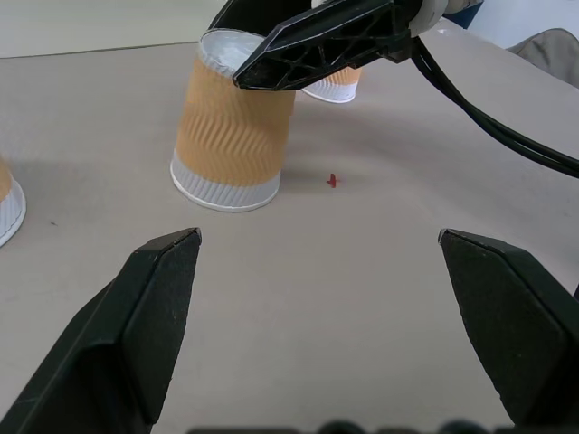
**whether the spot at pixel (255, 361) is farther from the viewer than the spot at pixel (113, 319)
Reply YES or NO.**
YES

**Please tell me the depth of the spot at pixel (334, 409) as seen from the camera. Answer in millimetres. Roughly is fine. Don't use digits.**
one hundred sixty-one millimetres

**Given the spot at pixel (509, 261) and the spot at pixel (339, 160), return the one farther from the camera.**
the spot at pixel (339, 160)

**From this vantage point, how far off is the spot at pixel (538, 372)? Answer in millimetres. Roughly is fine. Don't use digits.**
sixty-four millimetres

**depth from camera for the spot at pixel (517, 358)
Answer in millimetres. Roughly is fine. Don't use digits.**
seventy millimetres

